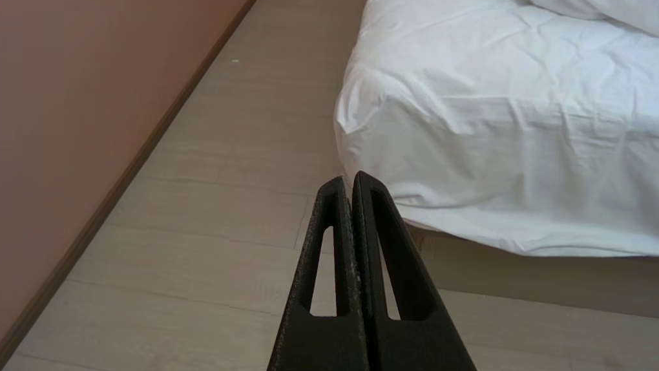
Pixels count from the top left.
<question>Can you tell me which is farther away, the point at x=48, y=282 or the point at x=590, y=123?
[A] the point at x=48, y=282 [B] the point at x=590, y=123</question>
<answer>A</answer>
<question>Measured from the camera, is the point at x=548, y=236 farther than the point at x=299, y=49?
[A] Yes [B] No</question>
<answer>B</answer>
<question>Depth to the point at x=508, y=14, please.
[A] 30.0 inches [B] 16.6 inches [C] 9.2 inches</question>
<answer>A</answer>
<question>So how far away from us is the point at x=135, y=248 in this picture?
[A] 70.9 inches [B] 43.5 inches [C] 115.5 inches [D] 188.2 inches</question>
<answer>B</answer>
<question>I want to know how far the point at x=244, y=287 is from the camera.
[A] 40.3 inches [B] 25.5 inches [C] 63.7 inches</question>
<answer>A</answer>
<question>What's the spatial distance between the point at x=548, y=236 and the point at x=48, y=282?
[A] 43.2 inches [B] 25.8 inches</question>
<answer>A</answer>
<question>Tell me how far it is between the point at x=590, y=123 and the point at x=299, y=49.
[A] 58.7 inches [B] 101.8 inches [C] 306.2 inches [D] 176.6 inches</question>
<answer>A</answer>
